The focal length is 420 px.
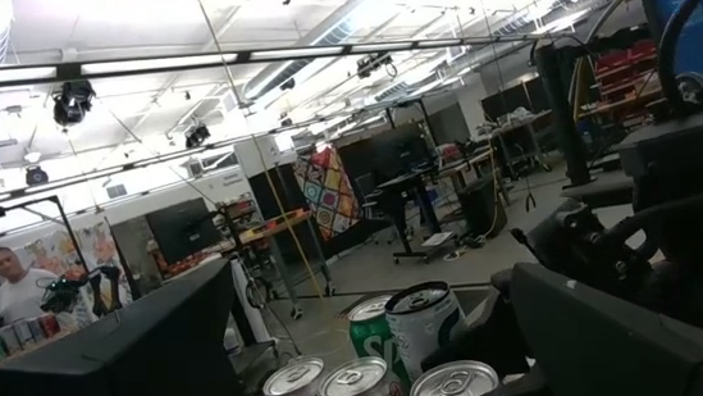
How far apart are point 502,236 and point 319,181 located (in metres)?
2.39

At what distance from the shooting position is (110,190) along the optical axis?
4.41 m

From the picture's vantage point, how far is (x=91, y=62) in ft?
7.90

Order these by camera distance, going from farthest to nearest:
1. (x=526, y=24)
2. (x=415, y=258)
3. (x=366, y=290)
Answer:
(x=526, y=24) > (x=415, y=258) > (x=366, y=290)

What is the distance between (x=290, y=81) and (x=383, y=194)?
1.87 m

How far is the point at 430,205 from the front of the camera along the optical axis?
4951mm

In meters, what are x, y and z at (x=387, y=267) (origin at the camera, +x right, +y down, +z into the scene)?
(0.403, 0.786, 4.722)

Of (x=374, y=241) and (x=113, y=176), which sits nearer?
(x=113, y=176)

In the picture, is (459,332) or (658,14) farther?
(658,14)

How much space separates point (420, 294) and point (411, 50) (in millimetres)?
5324

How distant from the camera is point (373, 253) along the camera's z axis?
17.895 ft

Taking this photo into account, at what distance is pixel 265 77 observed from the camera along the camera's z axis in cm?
507.7

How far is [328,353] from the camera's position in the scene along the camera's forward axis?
3.08 m

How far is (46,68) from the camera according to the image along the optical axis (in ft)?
7.46

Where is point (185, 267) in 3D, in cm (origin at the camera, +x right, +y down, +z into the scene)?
(-132.0, 54.8, 322.0)

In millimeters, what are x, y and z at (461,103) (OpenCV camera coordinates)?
(1398, -1206, 5361)

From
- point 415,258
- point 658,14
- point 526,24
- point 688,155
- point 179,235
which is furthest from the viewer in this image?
point 526,24

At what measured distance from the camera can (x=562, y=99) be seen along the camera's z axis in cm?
114.5

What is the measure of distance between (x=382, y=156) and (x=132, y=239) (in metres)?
2.65

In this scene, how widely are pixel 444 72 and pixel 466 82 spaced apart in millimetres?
306

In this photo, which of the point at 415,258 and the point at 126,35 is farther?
the point at 415,258

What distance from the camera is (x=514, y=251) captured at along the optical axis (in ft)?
12.35

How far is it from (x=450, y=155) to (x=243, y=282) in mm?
3001
